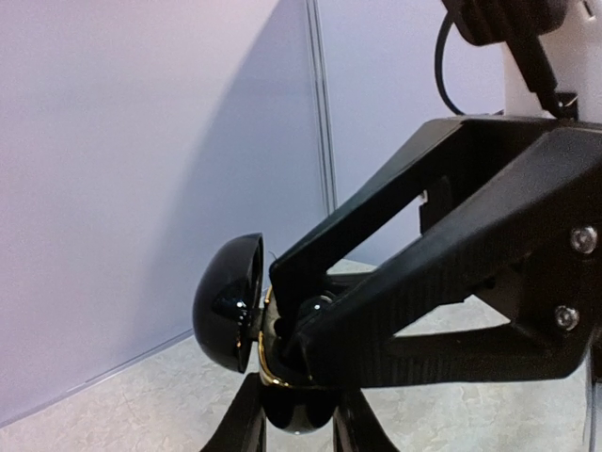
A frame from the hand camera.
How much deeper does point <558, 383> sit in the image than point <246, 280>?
Approximately 0.26 m.

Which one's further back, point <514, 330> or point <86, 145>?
My answer is point <86, 145>.

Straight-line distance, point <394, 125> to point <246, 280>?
I get 0.79 m.

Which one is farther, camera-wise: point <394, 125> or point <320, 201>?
Probably point <320, 201>.

